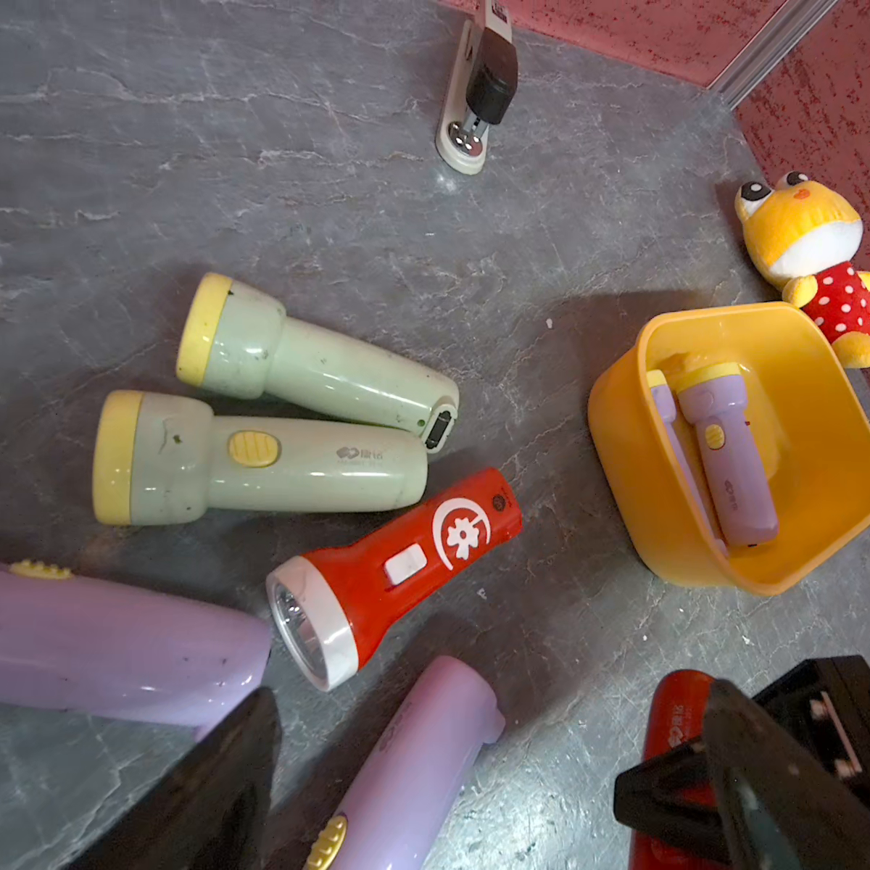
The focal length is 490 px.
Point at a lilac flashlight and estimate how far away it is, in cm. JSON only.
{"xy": [404, 770], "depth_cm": 18.1}
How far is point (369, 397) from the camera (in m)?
0.22
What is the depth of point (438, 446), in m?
0.24
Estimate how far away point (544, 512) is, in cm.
29.0
